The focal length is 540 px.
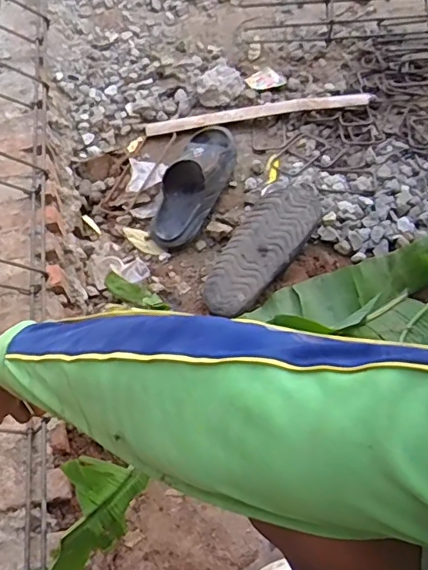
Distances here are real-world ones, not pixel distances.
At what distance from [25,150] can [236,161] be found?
16.45 inches

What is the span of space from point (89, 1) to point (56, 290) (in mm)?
864

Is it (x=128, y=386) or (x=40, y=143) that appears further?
(x=40, y=143)

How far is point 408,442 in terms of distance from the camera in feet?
0.727

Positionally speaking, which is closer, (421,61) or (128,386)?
(128,386)

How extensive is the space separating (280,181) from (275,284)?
0.779 feet

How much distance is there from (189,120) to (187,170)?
0.195m

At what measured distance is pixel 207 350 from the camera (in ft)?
0.935

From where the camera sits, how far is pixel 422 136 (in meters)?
1.152

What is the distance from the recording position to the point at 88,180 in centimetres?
115.0

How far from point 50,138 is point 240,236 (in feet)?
1.522

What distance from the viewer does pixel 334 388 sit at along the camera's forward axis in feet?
0.801

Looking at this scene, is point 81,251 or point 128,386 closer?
point 128,386

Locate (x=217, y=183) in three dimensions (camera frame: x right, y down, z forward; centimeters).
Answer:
(0.6, -19.8, 109.8)

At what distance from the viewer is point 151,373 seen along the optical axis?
0.300 metres

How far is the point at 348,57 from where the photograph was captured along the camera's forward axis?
1.343m

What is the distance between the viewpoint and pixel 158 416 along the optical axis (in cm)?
29.8

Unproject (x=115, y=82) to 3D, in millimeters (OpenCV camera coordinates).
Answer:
(-226, -460, 1273)

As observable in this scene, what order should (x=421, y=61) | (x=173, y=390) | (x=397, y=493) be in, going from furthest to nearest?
(x=421, y=61) → (x=173, y=390) → (x=397, y=493)

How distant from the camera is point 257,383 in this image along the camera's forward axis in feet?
0.864

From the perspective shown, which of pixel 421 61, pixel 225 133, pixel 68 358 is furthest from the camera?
pixel 421 61

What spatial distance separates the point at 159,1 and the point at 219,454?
56.16 inches

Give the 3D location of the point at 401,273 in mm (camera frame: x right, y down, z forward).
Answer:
(331, -18, 969)
